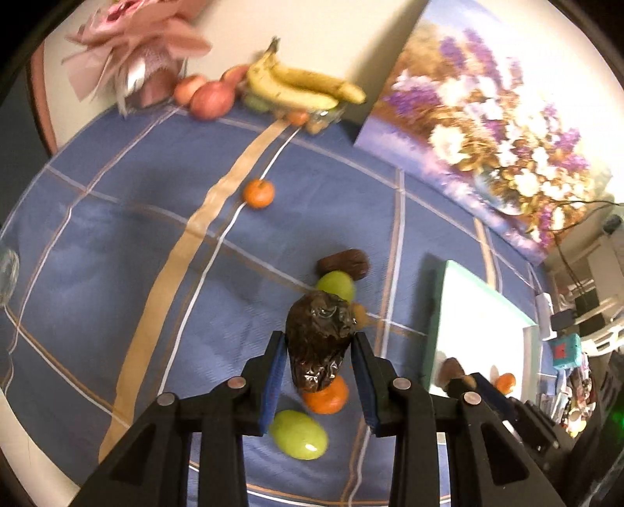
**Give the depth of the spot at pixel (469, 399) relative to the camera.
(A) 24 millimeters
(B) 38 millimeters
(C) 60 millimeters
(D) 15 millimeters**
(C)

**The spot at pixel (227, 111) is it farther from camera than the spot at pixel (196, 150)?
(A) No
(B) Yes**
(B)

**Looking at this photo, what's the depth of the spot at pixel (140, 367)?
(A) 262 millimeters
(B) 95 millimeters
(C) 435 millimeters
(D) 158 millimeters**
(D)

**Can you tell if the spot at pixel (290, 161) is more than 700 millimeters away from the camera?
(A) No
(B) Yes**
(A)

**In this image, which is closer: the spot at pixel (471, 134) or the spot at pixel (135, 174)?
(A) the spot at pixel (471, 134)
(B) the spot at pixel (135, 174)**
(B)

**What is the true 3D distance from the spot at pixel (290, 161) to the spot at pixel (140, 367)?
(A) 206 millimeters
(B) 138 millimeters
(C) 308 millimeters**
(C)

